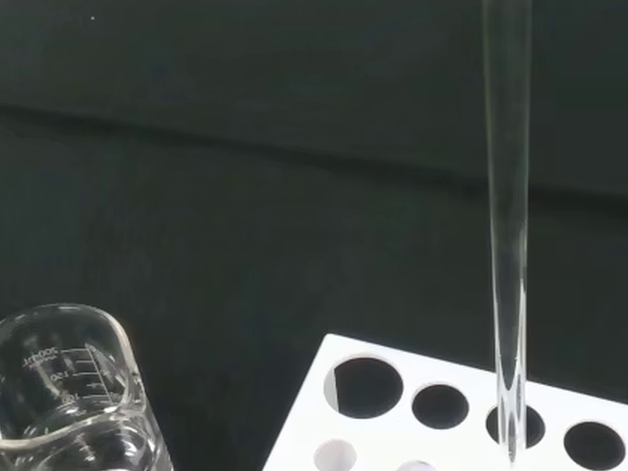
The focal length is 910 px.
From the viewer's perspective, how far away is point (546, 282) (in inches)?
19.78

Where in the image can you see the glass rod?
(504, 198)

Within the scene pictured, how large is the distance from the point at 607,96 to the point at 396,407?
362 millimetres

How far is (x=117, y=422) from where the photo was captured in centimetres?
35.2

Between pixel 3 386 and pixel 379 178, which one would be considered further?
pixel 379 178

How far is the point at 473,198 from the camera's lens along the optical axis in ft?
1.824

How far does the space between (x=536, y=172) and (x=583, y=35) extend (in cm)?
16.4

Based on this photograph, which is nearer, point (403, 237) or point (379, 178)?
point (403, 237)

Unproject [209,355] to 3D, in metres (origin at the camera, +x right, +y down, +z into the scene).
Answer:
(-0.055, 0.064, 0.485)

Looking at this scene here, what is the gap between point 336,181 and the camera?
1.897ft

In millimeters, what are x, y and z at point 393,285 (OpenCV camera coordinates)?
(44, 28, 510)

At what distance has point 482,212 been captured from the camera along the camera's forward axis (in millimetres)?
547

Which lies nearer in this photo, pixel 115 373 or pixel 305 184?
pixel 115 373

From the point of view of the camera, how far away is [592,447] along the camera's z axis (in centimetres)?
33.9

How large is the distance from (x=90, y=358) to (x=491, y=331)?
207 millimetres

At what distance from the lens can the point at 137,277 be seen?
20.89 inches

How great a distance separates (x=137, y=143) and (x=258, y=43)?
138mm

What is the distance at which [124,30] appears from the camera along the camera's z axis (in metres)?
0.726
